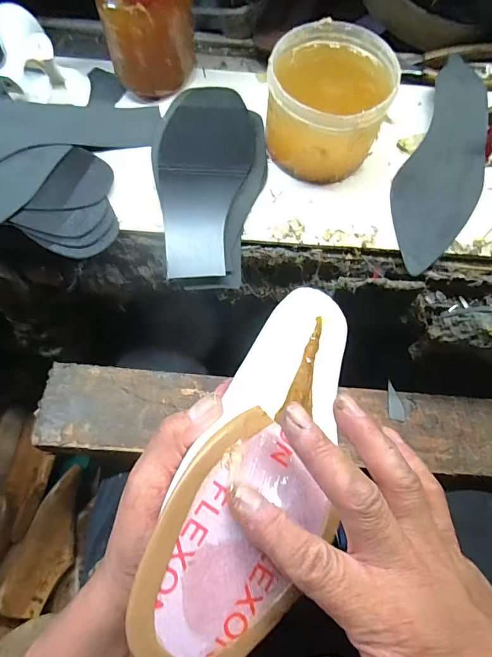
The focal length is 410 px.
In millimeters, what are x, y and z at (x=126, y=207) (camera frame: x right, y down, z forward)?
(-106, -107, 360)

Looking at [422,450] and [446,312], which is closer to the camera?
[446,312]

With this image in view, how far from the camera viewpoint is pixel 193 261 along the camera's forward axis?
13.44 inches

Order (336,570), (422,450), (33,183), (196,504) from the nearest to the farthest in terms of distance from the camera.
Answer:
(336,570), (196,504), (33,183), (422,450)

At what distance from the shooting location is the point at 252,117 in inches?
15.29

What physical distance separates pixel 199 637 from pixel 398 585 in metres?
0.098

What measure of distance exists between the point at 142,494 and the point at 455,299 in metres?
0.327

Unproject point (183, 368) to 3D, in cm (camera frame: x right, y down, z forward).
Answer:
(-7.9, 5.0, 51.1)

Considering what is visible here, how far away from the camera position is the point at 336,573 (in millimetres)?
182

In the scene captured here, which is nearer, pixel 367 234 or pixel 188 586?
pixel 188 586

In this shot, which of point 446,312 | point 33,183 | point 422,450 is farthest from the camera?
point 422,450

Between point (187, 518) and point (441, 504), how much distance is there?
0.446ft

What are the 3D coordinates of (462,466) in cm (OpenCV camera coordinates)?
(23.0, 14.6, 43.1)

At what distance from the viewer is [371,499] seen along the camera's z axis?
190 millimetres

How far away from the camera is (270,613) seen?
0.207 metres

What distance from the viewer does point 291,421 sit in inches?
8.19

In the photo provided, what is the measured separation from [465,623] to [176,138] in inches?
15.56

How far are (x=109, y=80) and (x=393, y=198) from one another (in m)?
0.306

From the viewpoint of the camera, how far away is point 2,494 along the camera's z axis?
2.089ft

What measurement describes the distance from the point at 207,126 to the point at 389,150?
0.579ft

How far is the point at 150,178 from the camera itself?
14.49 inches

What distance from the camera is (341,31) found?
0.346 meters

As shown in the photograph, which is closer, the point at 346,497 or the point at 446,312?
the point at 346,497
